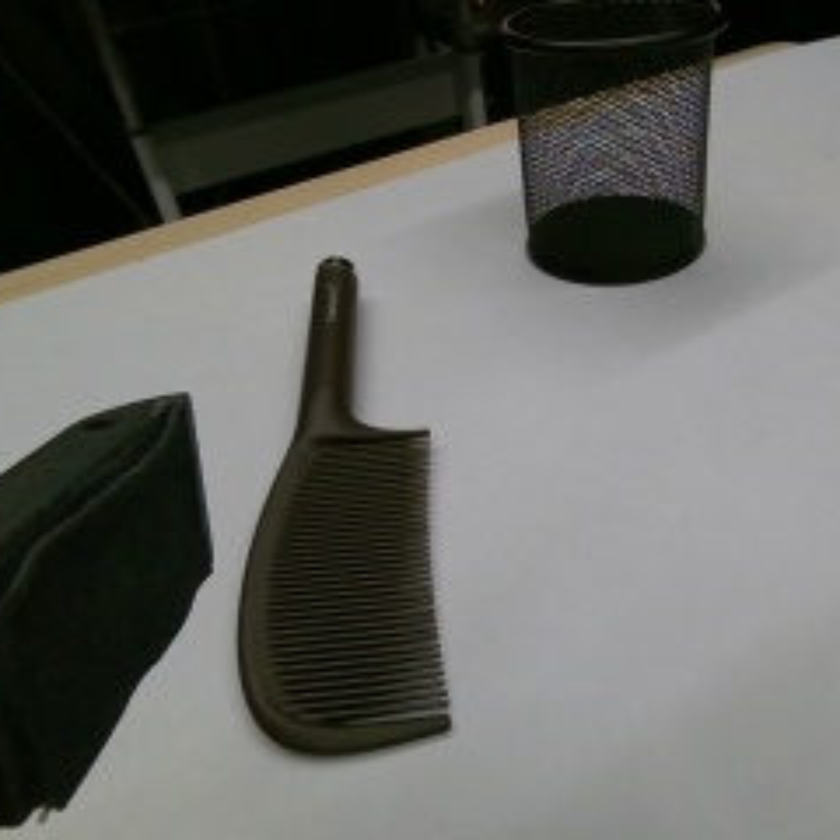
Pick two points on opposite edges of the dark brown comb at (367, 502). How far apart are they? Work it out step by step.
True span ≈ 4.8 cm
Edge pixels: (265, 511), (429, 498)
Span in pixels = √((429 - 265)² + (511 - 498)²) = 165 px
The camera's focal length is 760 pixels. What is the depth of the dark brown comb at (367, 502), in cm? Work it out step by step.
Depth = focal length · true span / span in pixels = 760 · 4.8 / 165 = 22.1 cm
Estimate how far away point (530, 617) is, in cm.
19.8
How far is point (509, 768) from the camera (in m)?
0.167
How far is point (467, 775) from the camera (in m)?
0.166
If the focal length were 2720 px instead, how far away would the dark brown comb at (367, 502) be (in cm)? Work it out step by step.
Depth = focal length · true span / span in pixels = 2720 · 4.8 / 165 = 79.1 cm
